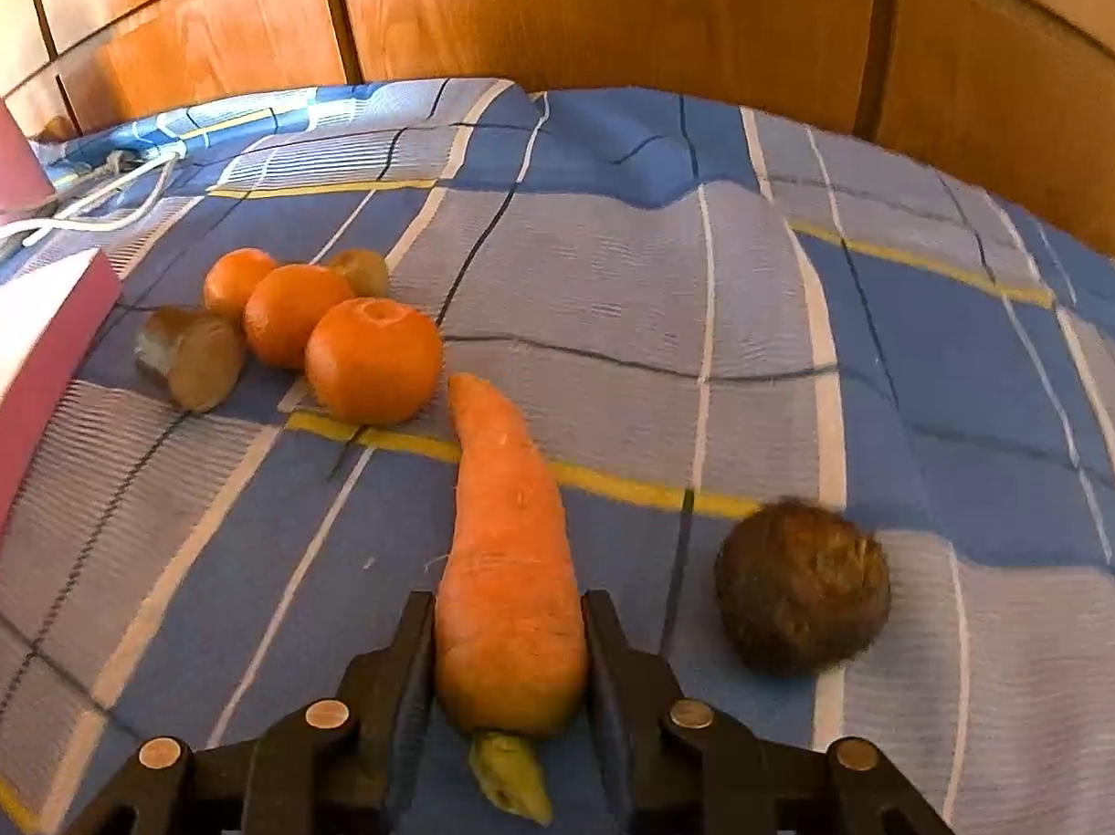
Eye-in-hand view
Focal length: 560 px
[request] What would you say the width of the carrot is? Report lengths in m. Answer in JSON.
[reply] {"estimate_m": 0.028}
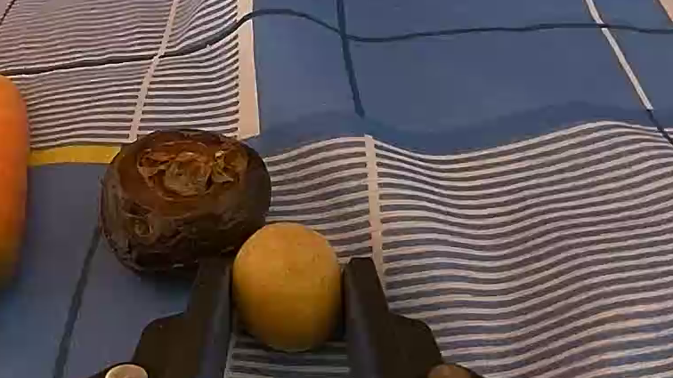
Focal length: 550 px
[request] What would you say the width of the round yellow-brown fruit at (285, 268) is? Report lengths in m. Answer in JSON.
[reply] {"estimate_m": 0.023}
